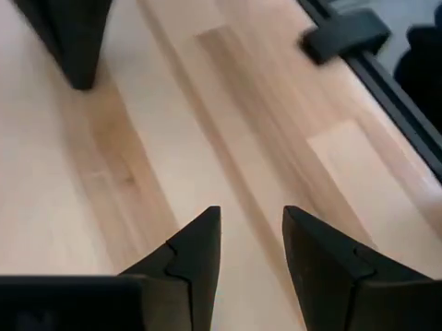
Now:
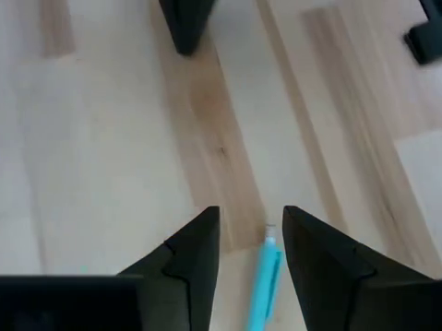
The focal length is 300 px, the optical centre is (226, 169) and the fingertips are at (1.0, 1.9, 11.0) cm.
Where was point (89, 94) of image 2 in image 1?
out of view
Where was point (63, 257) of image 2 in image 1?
out of view
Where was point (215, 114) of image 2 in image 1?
[121, 147]
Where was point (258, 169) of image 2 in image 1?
[171, 190]
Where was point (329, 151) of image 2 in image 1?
[244, 158]
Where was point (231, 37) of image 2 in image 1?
[131, 70]
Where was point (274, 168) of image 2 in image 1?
[188, 186]
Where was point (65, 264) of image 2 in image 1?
out of view
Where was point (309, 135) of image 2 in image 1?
[220, 146]
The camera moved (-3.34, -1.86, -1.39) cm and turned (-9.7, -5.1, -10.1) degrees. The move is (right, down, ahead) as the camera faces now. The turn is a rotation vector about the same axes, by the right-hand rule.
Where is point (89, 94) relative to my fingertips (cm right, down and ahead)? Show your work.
Match in image 1: out of view, so can't triangulate
Estimated depth ≈ 18.8 cm
Right of the camera = (x − centre x) × depth ÷ focal length = (89 − 226) × 18.8 ÷ 300 = -8.6 cm
Down from the camera = (y − centre y) × depth ÷ focal length = (94 − 169) × 18.8 ÷ 300 = -4.7 cm
Offset = (right, down, depth) − fingertips = (-8.6, -4.7, 18.8) − (1.0, 1.9, 11.0) = (-9.6, -6.6, 7.8) cm
Would the fingertips close on that exact spot? no
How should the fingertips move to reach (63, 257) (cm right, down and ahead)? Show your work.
Match in image 1: out of view, so can't triangulate
Estimated depth ≈ 16.8 cm
Right of the camera = (x − centre x) × depth ÷ focal length = (63 − 226) × 16.8 ÷ 300 = -9.1 cm
Down from the camera = (y − centre y) × depth ÷ focal length = (257 − 169) × 16.8 ÷ 300 = 4.9 cm
Offset = (right, down, depth) − fingertips = (-9.1, 4.9, 16.8) − (1.0, 1.9, 11.0) = (-10.1, 3.0, 5.8) cm
Would the fingertips close on that exact spot? no
